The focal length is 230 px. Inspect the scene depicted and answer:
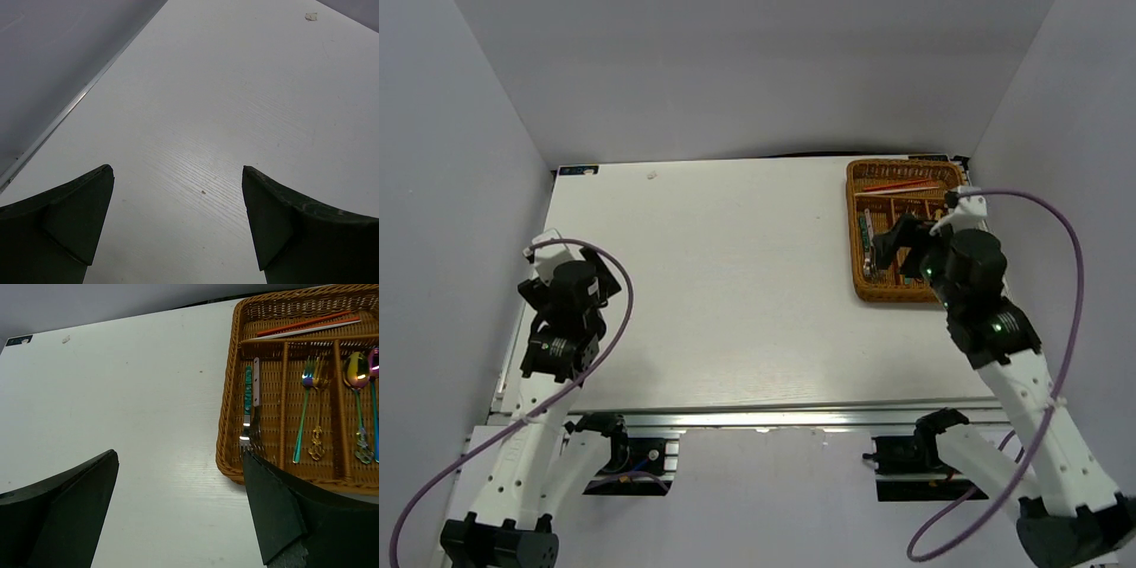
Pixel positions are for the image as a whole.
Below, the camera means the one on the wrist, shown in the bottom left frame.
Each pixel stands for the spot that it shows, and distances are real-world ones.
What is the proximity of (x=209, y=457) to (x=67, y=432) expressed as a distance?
36.1 cm

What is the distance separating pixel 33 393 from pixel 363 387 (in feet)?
2.642

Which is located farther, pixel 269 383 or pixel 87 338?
pixel 87 338

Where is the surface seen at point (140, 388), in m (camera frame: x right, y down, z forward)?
(-0.120, -0.100, 0.560)

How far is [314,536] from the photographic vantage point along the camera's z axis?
2.56 inches

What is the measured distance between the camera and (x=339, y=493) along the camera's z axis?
356mm

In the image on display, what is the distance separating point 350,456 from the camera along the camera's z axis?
0.379 metres

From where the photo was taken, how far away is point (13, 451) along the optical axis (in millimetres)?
591

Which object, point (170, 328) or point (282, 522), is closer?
point (282, 522)

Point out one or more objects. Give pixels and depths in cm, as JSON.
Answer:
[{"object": "iridescent fork", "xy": [305, 411], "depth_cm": 42.5}, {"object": "silver fork", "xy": [257, 397], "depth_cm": 44.9}, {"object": "green-handled fork", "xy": [246, 405], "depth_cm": 44.9}, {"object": "gold fork", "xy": [318, 417], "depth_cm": 41.6}]

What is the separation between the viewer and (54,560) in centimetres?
8.1

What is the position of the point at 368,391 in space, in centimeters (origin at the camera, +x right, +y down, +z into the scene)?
(32.4, -6.8, 41.5)

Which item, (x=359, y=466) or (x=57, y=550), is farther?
(x=359, y=466)

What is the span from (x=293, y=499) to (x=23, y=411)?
29.79 inches

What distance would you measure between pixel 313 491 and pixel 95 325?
0.785 meters

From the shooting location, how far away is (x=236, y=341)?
1.529 feet

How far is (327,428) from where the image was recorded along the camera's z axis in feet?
1.339

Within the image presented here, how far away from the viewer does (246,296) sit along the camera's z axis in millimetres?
606
